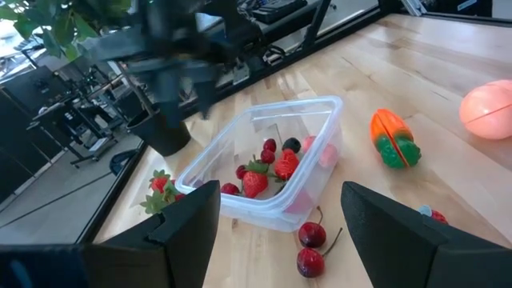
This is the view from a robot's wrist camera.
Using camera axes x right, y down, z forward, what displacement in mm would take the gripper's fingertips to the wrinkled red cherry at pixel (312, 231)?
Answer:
(39, 59, 127)
